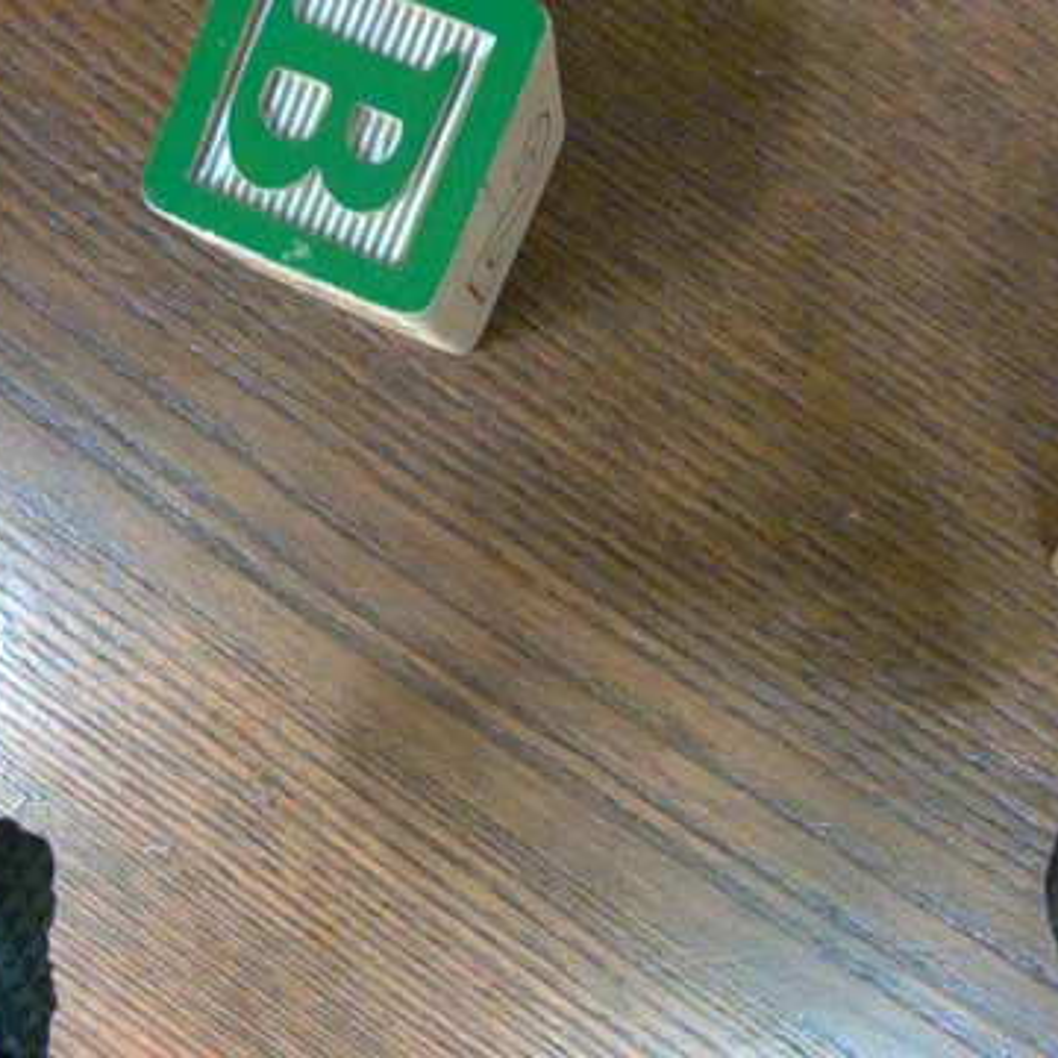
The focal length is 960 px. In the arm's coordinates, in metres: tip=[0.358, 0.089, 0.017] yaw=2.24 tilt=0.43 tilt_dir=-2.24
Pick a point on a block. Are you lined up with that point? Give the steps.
Block: pixel (365, 119)
Where the gripper would land: (536, 793)
Error right in the image ≈ -0.014 m
Error up in the image ≈ 0.071 m
Image right, in the arm's axes = (cos(yaw), sin(yaw)) = (cos(2.24), sin(2.24)) = (-0.620, 0.784)
Image up, in the arm's axes = (-sin(yaw), cos(yaw)) = (-0.784, -0.620)
Move = error right × image right + error up × image up = -0.014 × (-0.620, 0.784) + 0.071 × (-0.784, -0.620) = (-0.047, -0.055) m
New position = tip + move = (0.358, 0.089) + (-0.047, -0.055) = (0.311, 0.034) m
Length of the move = √((-0.047)² + (-0.055)²) = 0.072 m
Lined up (within 0.02 m)? 0.072 ≥ 0.02, so no
